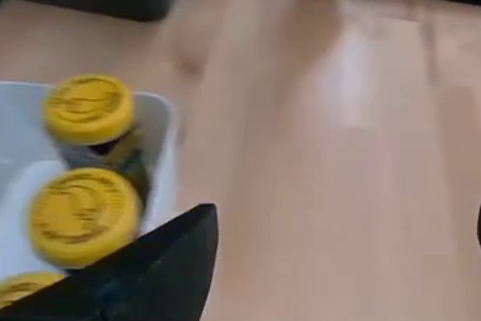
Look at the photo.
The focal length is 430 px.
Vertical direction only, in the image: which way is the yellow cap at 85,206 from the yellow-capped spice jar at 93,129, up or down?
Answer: Down
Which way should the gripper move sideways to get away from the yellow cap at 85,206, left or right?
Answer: Right
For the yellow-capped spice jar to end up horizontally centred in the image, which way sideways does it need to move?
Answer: Right
